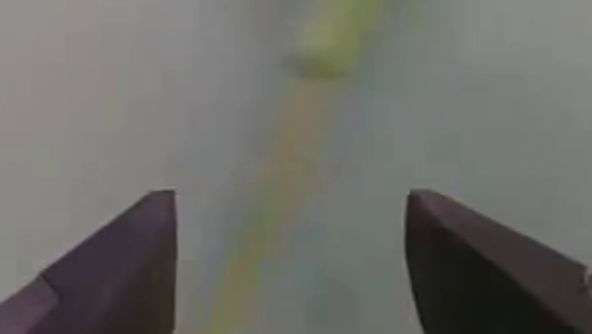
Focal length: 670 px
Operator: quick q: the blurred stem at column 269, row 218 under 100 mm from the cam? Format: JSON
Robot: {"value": false}
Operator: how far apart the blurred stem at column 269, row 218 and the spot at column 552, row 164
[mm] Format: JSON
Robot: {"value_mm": 54}
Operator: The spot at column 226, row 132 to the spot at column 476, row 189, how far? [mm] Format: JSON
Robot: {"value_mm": 49}
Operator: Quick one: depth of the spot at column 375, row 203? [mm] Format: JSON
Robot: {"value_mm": 131}
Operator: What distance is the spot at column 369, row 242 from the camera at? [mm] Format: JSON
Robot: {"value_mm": 132}
